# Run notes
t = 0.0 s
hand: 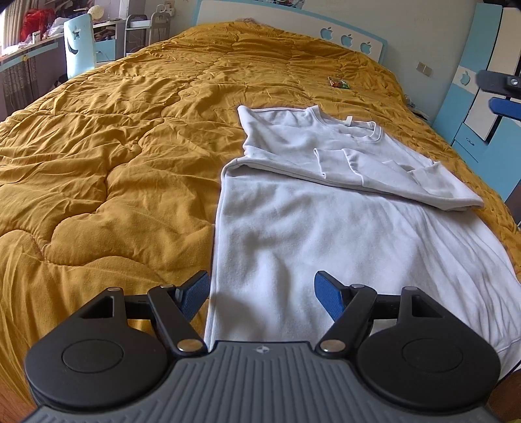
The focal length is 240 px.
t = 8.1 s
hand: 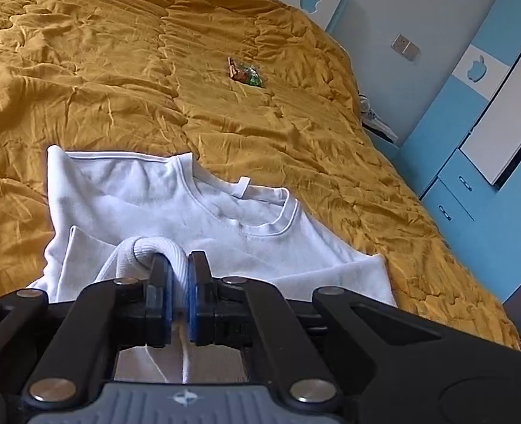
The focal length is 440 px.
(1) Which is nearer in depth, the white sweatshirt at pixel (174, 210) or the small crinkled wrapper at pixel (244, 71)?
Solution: white sweatshirt
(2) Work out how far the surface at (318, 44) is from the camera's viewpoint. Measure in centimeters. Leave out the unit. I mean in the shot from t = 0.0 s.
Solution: 132.1
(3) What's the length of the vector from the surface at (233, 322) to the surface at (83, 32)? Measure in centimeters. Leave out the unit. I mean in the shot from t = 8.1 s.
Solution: 94.1
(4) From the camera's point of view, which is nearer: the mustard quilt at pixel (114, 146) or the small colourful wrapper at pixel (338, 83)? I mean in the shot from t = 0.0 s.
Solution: mustard quilt
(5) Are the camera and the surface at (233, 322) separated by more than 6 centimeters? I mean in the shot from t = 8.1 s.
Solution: yes
